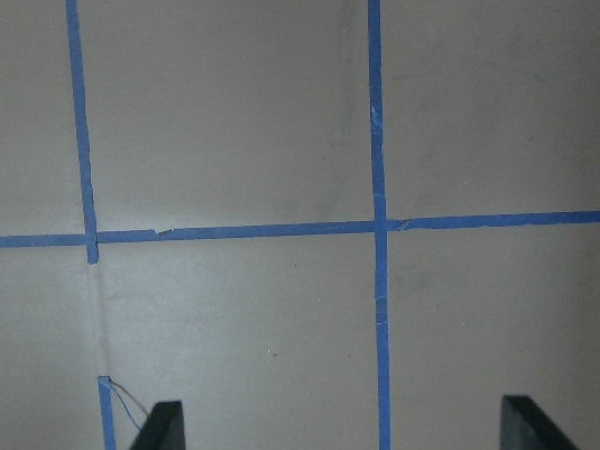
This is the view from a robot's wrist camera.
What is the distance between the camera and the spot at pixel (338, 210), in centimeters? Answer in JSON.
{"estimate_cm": 43.6}
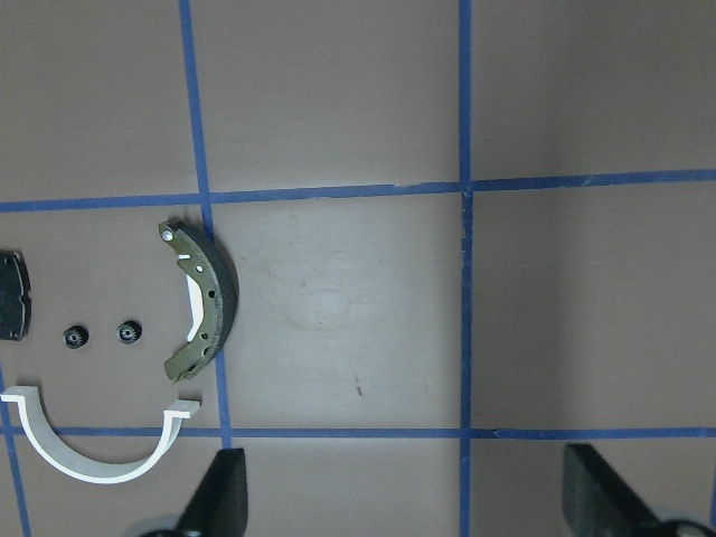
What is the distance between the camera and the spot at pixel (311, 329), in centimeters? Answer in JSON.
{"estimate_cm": 50.0}
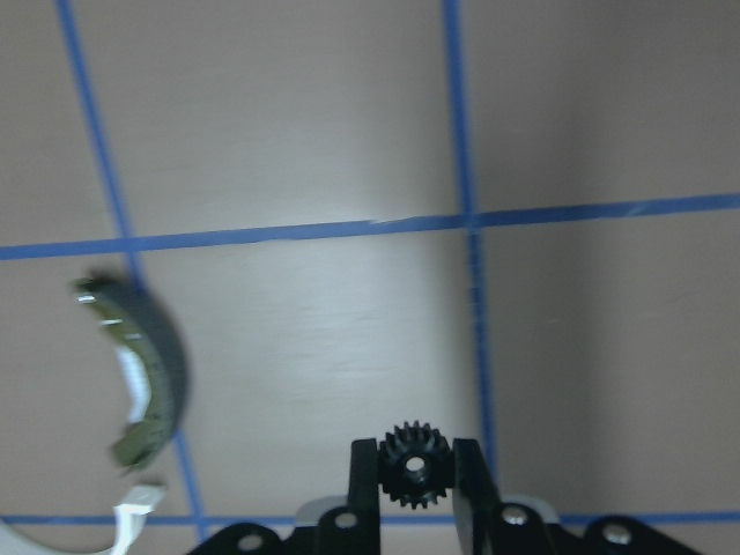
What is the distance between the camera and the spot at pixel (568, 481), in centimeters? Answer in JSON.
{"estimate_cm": 40.2}
